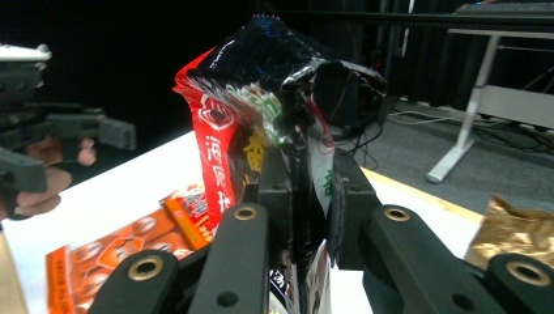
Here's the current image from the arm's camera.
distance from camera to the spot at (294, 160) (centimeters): 9
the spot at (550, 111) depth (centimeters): 125
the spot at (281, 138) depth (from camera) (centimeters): 9
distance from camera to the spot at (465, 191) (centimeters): 133
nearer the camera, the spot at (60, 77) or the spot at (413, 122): spot at (60, 77)
